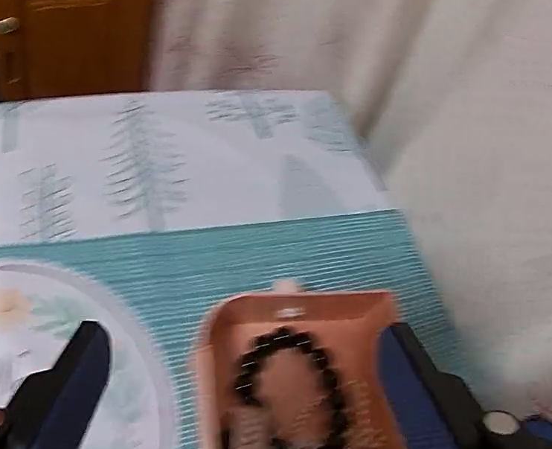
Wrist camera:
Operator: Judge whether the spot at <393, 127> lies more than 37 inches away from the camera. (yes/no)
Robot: no
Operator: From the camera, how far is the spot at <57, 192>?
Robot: 31.8 centimetres
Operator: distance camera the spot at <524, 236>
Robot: 29.5 centimetres
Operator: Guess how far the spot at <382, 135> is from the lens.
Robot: 47.0 centimetres
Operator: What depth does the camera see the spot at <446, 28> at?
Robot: 36.7 centimetres
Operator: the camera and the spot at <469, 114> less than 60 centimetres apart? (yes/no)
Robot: yes
